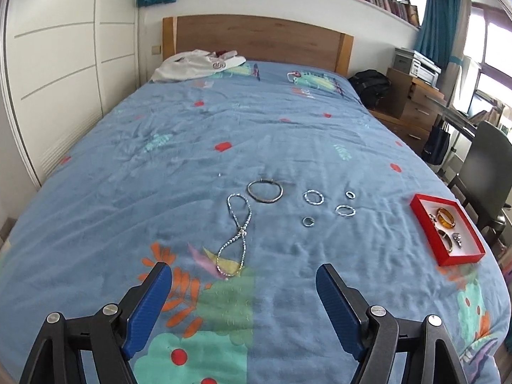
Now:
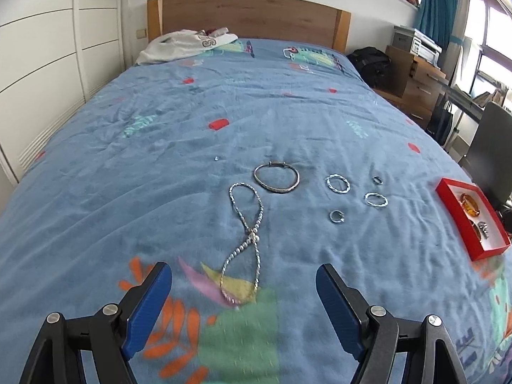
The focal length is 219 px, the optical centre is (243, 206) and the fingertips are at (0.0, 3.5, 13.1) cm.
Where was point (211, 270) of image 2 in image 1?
[211, 253]
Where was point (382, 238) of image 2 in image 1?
[345, 240]
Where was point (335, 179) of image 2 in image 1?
[312, 193]
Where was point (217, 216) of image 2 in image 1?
[217, 217]
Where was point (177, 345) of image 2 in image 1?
[182, 302]
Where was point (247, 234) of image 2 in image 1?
[238, 230]
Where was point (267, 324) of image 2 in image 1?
[247, 291]
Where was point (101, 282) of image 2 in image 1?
[128, 259]
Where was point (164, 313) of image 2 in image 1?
[175, 280]
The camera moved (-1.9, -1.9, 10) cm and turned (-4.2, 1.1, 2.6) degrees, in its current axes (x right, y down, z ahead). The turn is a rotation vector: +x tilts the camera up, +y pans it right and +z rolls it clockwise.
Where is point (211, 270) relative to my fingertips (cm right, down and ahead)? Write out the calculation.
Match in image 1: (211, 253)
Lens distortion: small
With the camera's turn undone = (211, 253) rotated by (4.2, -1.1, -2.6) degrees = (209, 238)
Parallax in y = 238 - 270 = -32 px
Pixels from centre = 238 - 206 = 32 px
Depth = (focal length × move down - pixels from centre × move ahead) / parallax = (219 × (-1.9) - 32 × 10) / (-32) = (-416.1 - 320) / (-32) = -736.1 / (-32) = 23.0 cm
Right of the camera ≈ -3.5 cm
Down from the camera ≈ 6.9 cm
From the fingertips = (right, down, depth) - fingertips = (-3.5, 6.9, 23.0) - (0.0, 3.5, 13.1) = (-3.5, 3.4, 9.9) cm
If I closed now, would that point be between the fingertips? no
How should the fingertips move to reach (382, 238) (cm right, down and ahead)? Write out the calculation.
Match in image 1: (345, 240)
Lens distortion: too large to triangulate
Depth ≈ 25.6 cm
Right of the camera ≈ 19.1 cm
Down from the camera ≈ 4.4 cm
From the fingertips = (right, down, depth) - fingertips = (19.1, 4.4, 25.6) - (0.0, 3.5, 13.1) = (19.1, 0.9, 12.5) cm
If I closed now, would that point be between the fingertips? no
